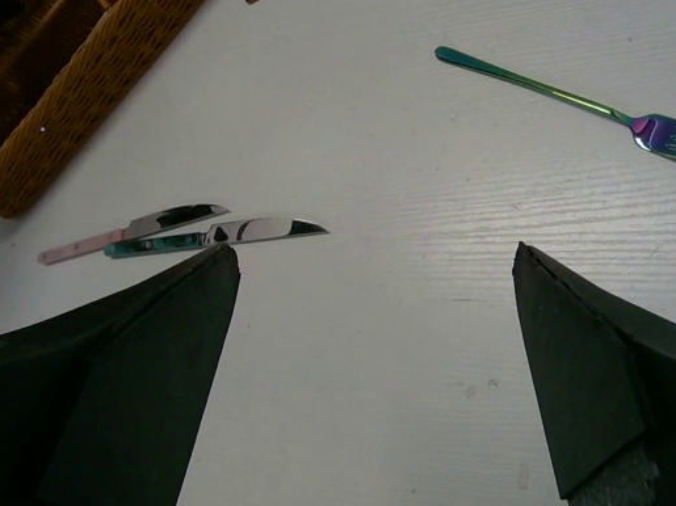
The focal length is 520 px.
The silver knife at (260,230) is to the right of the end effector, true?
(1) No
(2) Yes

1

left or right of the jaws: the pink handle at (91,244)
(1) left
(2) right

1

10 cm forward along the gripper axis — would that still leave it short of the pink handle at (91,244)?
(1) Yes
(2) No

1

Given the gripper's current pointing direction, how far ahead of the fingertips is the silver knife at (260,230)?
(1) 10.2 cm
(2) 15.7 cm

2

